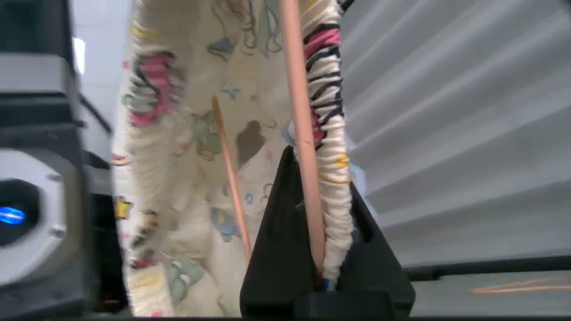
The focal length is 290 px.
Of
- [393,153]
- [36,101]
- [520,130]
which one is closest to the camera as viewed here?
[36,101]

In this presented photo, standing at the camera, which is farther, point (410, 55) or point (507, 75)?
point (410, 55)

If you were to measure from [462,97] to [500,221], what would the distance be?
47.9 centimetres

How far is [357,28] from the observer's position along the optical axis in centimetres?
157.8

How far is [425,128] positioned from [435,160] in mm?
149

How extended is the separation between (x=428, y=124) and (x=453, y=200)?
13.22 inches

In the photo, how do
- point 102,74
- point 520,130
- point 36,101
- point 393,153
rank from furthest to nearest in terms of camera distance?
1. point 393,153
2. point 102,74
3. point 520,130
4. point 36,101

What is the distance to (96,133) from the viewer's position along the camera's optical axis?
1.063 metres

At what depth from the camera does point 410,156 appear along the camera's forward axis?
1345 millimetres

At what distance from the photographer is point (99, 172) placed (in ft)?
3.033

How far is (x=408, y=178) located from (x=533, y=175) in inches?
18.82

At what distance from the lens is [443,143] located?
120.4 cm

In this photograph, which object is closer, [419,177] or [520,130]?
[520,130]

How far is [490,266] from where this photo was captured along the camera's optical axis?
0.534m

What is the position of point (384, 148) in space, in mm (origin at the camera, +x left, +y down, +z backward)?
(-513, -56, -1462)

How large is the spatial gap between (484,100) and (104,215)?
1.321m

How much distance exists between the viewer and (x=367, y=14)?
1514 mm

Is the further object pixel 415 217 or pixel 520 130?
pixel 415 217

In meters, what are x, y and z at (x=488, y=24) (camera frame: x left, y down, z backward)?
(-0.738, -0.484, -1.032)

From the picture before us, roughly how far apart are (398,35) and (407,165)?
608 millimetres

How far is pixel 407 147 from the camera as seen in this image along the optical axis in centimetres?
136.0

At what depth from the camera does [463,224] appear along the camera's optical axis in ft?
3.684

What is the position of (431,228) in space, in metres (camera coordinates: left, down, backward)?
(-0.635, 0.296, -1.235)
